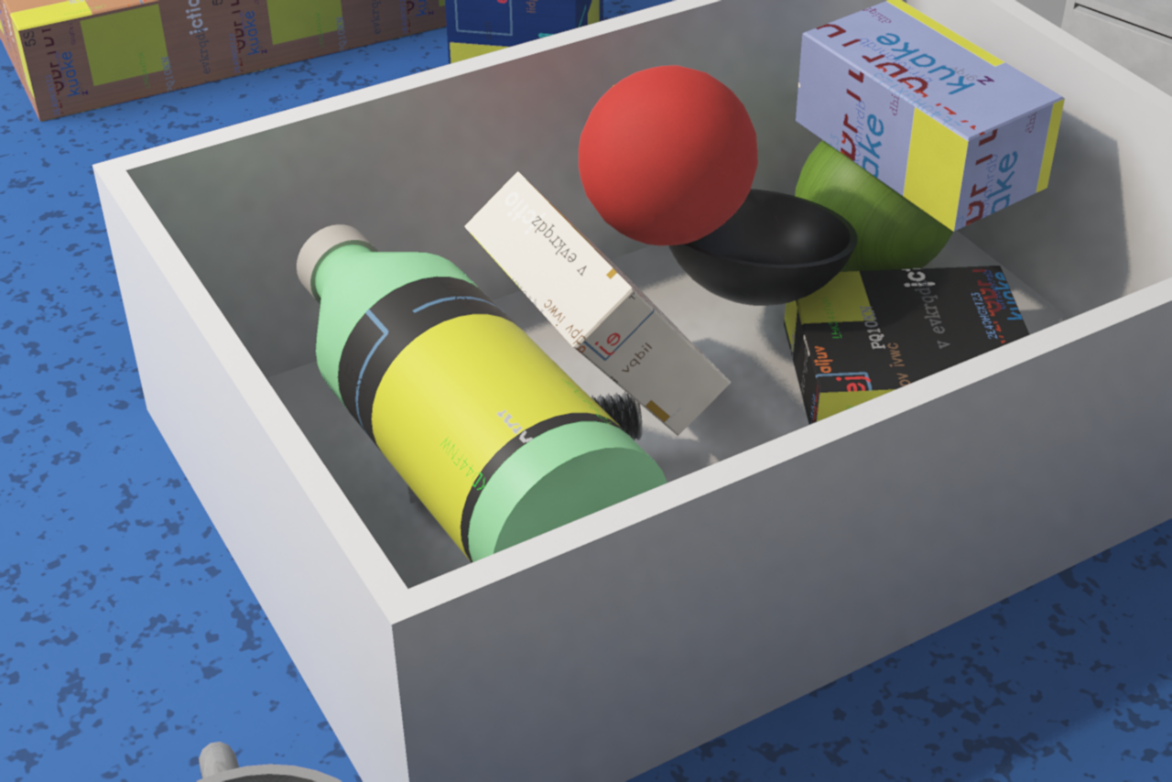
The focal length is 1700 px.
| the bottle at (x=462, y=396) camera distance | 0.534 meters |
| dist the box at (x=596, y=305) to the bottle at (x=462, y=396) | 0.080 meters |
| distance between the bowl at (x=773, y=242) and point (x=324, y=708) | 0.286 meters |
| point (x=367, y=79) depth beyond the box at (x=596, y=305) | 0.317 meters |
